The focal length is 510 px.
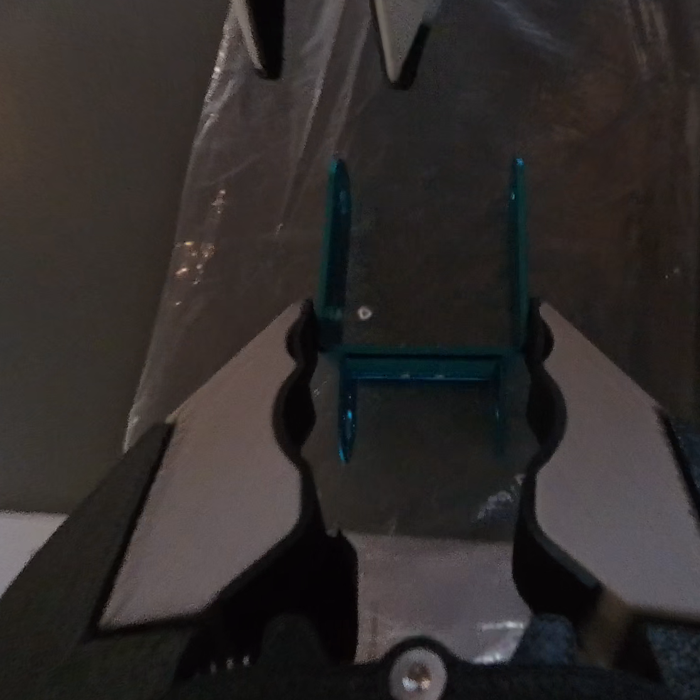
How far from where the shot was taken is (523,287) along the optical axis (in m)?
0.130

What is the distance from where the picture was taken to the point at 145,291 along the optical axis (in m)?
0.189

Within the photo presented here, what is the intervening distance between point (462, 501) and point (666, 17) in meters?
0.184

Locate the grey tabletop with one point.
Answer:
[19, 302]

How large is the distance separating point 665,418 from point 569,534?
0.112ft

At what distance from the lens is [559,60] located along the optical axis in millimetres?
171

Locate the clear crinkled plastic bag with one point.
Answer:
[573, 61]

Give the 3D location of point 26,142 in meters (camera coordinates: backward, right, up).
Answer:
(-0.211, -0.117, 0.078)

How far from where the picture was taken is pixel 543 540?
0.067 m

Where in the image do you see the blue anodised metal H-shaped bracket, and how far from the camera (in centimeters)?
[424, 369], 13.6 centimeters

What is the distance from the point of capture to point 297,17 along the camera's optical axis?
0.197 m

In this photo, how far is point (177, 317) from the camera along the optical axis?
0.606 feet

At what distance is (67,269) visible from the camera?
0.198m

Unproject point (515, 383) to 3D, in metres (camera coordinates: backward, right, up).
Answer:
(-0.154, 0.054, -0.010)

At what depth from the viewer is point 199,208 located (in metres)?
0.191
